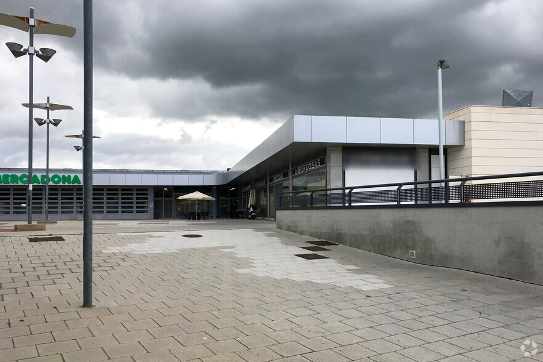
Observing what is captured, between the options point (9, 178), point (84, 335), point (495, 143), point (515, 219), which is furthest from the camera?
point (9, 178)

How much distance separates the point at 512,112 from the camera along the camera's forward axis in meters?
19.8

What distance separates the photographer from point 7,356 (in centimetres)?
403

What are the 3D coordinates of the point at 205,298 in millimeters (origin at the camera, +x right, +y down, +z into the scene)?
(-1027, 1838, 6586)

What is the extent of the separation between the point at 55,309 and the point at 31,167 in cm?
1248

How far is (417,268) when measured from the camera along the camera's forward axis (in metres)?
9.51

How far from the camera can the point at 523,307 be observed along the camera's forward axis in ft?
20.0

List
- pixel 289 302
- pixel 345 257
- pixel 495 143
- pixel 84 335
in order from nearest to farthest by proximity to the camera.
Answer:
1. pixel 84 335
2. pixel 289 302
3. pixel 345 257
4. pixel 495 143

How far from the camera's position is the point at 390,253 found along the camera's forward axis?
11.2 metres

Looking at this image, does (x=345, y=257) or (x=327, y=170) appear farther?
(x=327, y=170)

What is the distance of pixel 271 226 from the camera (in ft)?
64.5

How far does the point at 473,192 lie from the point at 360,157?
10.8 meters

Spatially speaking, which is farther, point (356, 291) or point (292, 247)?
point (292, 247)

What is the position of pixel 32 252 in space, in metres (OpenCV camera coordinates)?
(-5.84, 1.76, 10.30)

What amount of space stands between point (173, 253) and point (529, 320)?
808 centimetres

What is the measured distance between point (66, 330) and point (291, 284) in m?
3.99

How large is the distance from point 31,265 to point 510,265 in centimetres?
964

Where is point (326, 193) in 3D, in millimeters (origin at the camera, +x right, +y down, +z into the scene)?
(2003, 436, 15281)

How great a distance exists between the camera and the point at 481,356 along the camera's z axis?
423cm

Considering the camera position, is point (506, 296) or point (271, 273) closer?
point (506, 296)

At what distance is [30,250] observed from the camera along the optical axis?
1055 cm

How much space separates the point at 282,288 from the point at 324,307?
4.58ft

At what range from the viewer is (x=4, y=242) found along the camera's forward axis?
1189 centimetres
